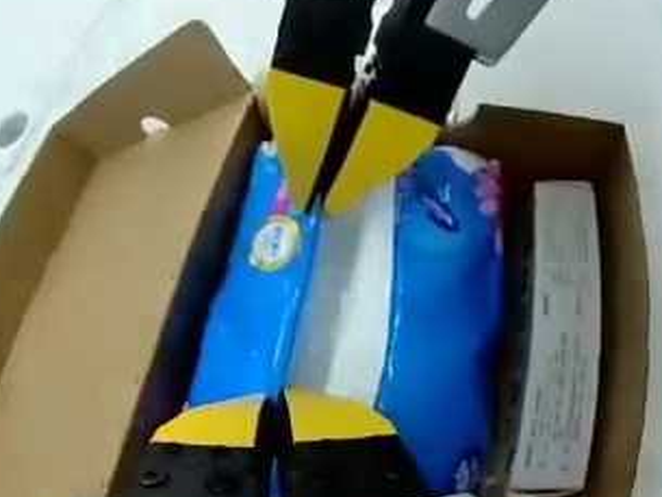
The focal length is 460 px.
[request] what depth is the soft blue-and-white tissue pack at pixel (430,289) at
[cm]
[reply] 14 cm.
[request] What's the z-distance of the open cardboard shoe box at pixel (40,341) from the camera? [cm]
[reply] 20 cm.
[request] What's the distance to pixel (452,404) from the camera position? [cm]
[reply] 12 cm.
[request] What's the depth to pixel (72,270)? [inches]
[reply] 8 in.
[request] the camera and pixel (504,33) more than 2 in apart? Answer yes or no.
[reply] Yes.
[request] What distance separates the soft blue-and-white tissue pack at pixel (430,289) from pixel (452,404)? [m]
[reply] 0.04 m.
